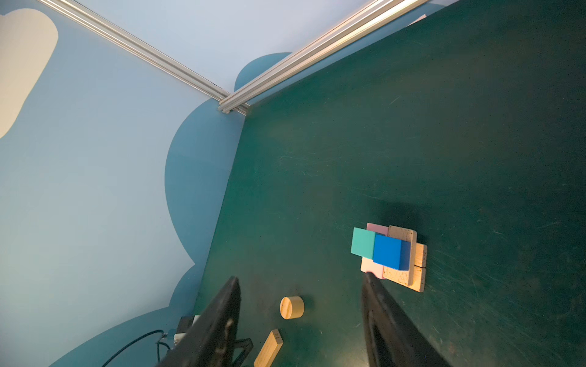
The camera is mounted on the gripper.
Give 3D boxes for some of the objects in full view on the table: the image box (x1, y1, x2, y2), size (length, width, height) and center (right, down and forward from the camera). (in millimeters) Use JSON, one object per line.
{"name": "wooden cylinder", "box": [280, 296, 304, 319], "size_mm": [29, 27, 30], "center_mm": [1, 195, 369]}

